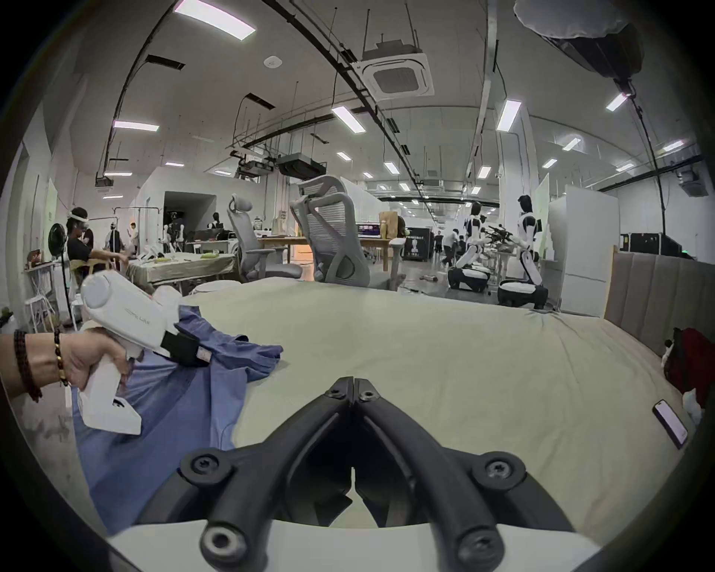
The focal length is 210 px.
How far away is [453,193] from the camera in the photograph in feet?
23.833

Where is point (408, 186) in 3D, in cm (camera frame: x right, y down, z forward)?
(198.6, -389.2, 755.6)

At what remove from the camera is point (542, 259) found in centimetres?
237.4

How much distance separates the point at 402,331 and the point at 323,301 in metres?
0.368

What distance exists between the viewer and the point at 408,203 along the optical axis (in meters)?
7.749

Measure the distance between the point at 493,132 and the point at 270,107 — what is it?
6.819 metres

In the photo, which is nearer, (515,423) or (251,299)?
(515,423)

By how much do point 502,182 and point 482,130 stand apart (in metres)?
1.701

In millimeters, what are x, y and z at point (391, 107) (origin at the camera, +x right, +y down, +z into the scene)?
(1018, -5452, 4924)

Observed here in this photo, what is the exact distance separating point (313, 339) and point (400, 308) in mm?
394

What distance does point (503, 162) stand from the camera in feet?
13.705

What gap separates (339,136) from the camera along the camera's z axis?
6.201m

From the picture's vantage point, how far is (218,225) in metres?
4.792

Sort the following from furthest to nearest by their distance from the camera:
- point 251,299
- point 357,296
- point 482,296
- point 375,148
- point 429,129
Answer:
point 375,148 > point 429,129 > point 482,296 > point 357,296 > point 251,299

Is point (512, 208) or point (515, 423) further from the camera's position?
point (512, 208)

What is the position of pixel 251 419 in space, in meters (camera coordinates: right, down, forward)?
(-0.146, 0.183, 0.229)

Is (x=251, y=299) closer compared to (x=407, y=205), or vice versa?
(x=251, y=299)

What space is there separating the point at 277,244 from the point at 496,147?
21.293 feet

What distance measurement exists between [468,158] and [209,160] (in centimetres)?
909.9

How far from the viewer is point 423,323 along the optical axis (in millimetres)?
630

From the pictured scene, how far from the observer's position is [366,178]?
779.8cm

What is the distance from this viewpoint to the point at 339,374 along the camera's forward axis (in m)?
0.360

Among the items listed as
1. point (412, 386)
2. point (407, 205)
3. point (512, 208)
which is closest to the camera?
point (412, 386)
